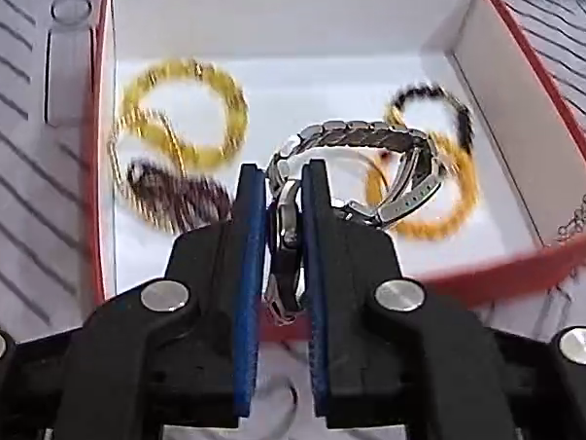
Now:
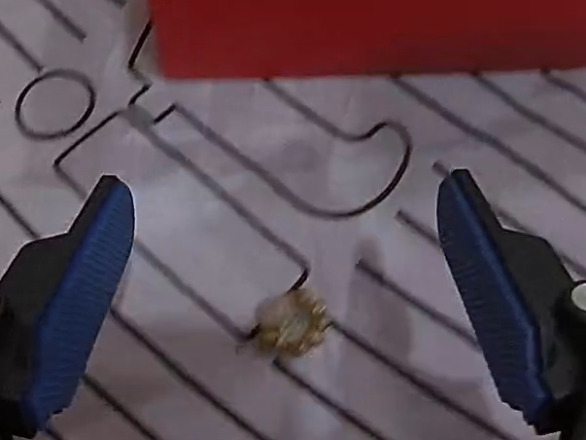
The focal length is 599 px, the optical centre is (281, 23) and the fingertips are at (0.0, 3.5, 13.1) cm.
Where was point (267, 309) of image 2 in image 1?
out of view
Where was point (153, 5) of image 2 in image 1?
[98, 295]
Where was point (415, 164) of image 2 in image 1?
[301, 410]
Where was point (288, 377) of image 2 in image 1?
out of view
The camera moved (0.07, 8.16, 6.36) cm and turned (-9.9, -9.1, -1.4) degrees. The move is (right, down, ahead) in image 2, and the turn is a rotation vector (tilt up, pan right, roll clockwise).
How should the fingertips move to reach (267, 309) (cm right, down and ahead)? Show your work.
In image 1: out of view, so can't triangulate
Estimated depth ≈ 14.6 cm
Right of the camera ≈ -0.4 cm
Down from the camera ≈ 7.6 cm
From the fingertips = (right, down, depth) − fingertips = (-0.4, 7.6, 14.6) − (0.0, 3.5, 13.1) = (-0.4, 4.1, 1.5) cm
Is that point where the fingertips would close? no
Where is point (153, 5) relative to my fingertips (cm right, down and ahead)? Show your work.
In image 1: (98, 295)
Lens distortion: too large to triangulate
Estimated depth ≈ 15.8 cm
Right of the camera = (x − centre x) × depth / focal length = (153 − 281) × 15.8 / 599 = -3.4 cm
Down from the camera = (y − centre y) × depth / focal length = (5 − 23) × 15.8 / 599 = -0.5 cm
From the fingertips = (right, down, depth) − fingertips = (-3.4, -0.5, 15.8) − (0.0, 3.5, 13.1) = (-3.4, -4.0, 2.7) cm
Is that point where the fingertips would close? no
